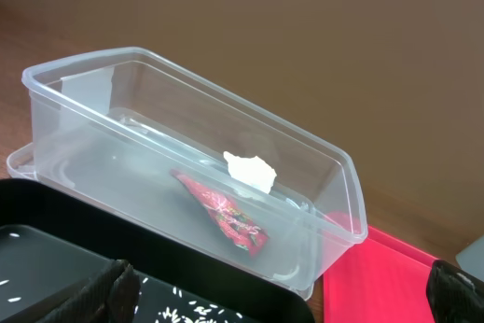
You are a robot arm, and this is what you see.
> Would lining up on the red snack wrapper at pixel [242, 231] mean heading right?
No
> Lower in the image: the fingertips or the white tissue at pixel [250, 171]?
The fingertips
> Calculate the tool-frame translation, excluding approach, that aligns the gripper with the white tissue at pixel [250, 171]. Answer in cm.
Left 4.1 centimeters and down 9.7 centimeters
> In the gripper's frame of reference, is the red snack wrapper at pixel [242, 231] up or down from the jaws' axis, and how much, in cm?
Down 10.5 centimeters
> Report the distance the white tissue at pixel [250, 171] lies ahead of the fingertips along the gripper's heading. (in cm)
26.6 centimeters
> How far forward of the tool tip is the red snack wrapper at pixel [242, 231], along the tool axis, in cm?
15.6 centimeters
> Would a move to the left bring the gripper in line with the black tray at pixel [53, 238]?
Yes
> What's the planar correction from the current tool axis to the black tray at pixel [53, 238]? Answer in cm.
Left 18.6 centimeters and down 8.5 centimeters
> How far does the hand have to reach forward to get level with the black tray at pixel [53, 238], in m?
0.121 meters
